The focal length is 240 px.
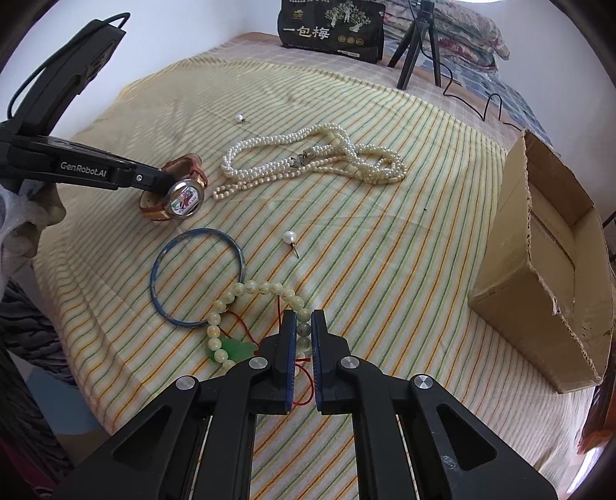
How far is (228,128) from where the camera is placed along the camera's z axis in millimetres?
212

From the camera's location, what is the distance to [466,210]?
0.550ft

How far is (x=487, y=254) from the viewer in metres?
0.143

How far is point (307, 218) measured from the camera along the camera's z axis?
16.0 cm

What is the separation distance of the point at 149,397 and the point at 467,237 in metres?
0.251

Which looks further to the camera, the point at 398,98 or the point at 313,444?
the point at 398,98

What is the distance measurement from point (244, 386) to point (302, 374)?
61 mm

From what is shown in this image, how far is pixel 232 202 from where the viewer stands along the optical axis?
16.8cm

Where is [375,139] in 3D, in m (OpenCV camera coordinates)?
(0.071, -0.114, 0.205)

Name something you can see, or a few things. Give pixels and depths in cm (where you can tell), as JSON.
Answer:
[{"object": "green pendant", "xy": [235, 348], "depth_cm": 12.1}, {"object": "small tripod", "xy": [417, 42]}, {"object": "blue bangle", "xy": [196, 277]}, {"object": "pearl necklace", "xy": [312, 157]}, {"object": "open cardboard box", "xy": [539, 269]}, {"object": "pale bead bracelet", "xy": [246, 289]}]

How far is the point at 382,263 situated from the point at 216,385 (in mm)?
119

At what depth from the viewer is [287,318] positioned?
109 mm

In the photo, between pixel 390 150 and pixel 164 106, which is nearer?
pixel 390 150

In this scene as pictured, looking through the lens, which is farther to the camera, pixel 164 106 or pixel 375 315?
pixel 164 106

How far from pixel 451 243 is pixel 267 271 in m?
0.134

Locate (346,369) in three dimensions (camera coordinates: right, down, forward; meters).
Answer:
(0.014, 0.037, 0.071)

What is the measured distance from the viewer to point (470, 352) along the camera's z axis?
11.8 cm

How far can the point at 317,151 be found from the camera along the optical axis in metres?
0.184
